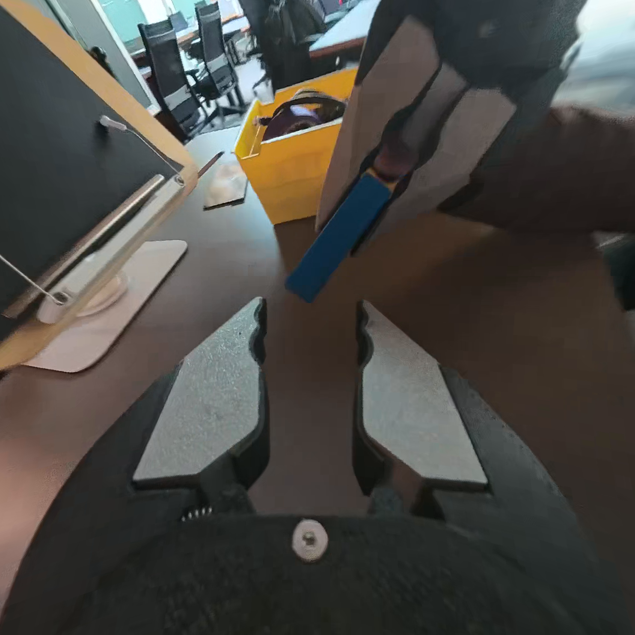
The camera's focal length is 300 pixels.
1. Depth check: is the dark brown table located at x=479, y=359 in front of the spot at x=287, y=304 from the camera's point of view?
Yes.
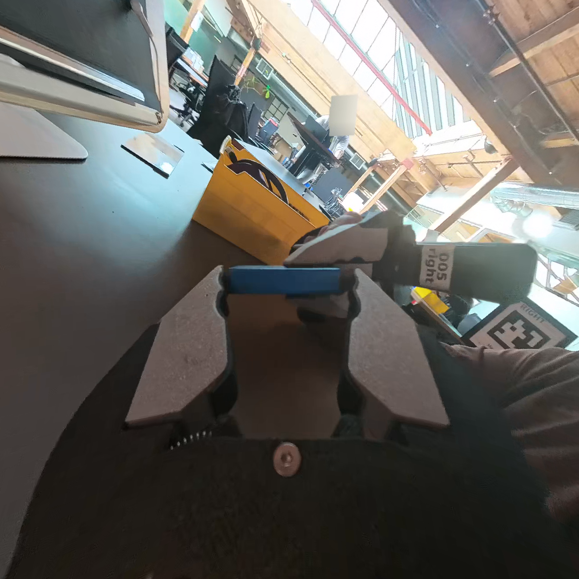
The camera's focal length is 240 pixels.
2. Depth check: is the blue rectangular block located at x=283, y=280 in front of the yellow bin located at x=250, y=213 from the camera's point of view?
Yes.
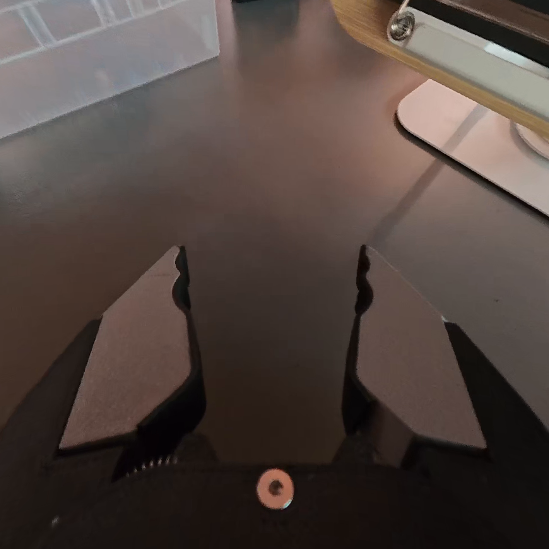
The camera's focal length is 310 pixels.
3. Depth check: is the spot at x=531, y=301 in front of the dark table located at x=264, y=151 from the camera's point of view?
Yes.
